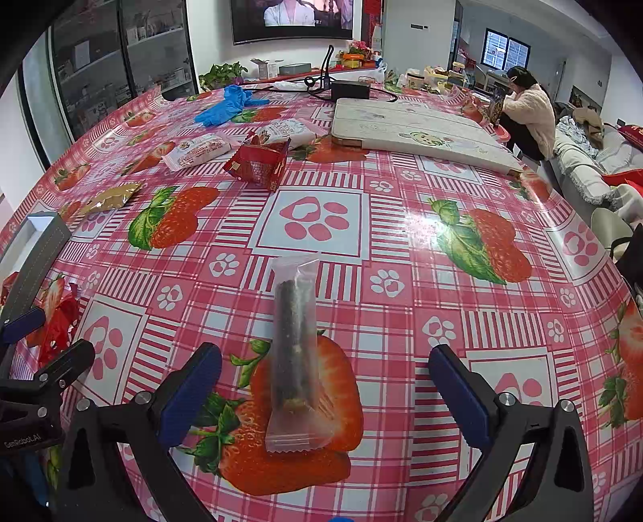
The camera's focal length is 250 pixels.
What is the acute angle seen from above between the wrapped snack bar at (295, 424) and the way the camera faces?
2°
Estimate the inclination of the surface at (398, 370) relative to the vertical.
90°
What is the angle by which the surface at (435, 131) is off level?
1°
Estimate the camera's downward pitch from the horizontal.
52°
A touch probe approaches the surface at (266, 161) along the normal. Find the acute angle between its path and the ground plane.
36°
